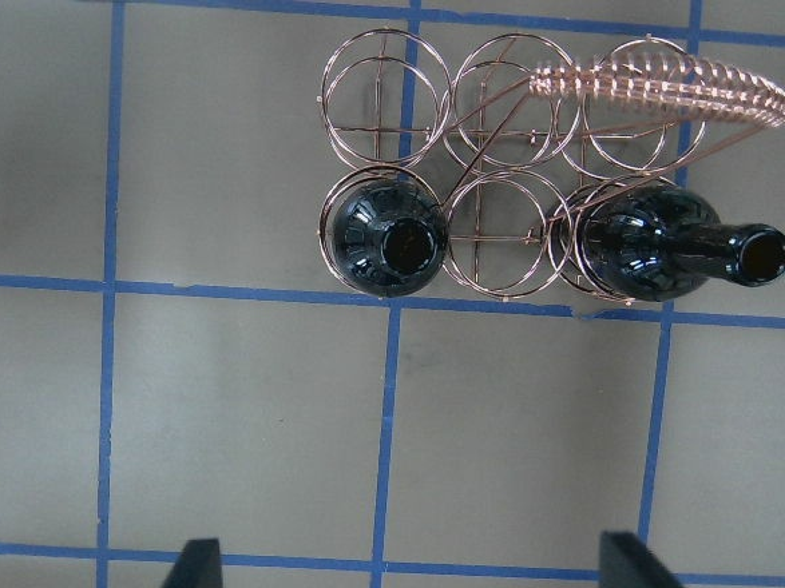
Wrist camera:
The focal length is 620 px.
Cam view up-or-down from the gripper axis for the bottle located at <391, 237> - Up
the bottle located at <391, 237> along-axis offset from the gripper tips - 0.120 metres
